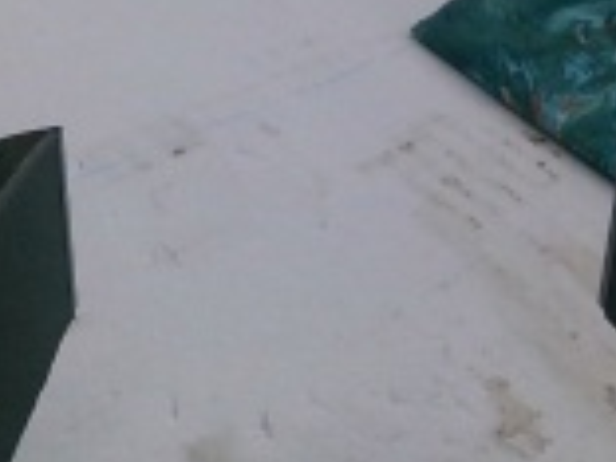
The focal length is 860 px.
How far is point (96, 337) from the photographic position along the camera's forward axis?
7.85 inches

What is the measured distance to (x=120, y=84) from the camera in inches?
10.60

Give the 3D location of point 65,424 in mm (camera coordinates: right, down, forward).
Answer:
(-52, 41, 183)

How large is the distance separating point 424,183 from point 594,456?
0.093m

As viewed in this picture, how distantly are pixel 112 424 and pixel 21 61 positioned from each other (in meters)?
0.136

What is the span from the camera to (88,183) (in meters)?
0.235

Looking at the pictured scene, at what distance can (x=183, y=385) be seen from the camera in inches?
7.72

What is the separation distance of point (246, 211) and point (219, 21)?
99 mm

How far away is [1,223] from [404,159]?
0.198m

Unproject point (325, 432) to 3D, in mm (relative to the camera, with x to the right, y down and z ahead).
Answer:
(4, 45, 197)

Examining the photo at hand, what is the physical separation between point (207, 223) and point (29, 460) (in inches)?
3.20

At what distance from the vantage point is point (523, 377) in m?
0.221

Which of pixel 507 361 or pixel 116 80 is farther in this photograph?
pixel 116 80

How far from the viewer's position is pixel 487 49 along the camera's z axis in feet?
1.024

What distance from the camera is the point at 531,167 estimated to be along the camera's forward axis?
28.4 centimetres

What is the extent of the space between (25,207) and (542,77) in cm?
24.6

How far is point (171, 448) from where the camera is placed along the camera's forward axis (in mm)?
185

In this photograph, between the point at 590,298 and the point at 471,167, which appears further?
the point at 471,167

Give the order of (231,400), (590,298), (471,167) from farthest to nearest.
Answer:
(471,167)
(590,298)
(231,400)

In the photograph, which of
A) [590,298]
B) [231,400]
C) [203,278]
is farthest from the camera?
[590,298]

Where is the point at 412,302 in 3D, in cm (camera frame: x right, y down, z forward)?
(2.7, 1.8, 22.9)

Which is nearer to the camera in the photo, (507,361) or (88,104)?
(507,361)

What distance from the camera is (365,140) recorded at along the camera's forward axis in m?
0.274
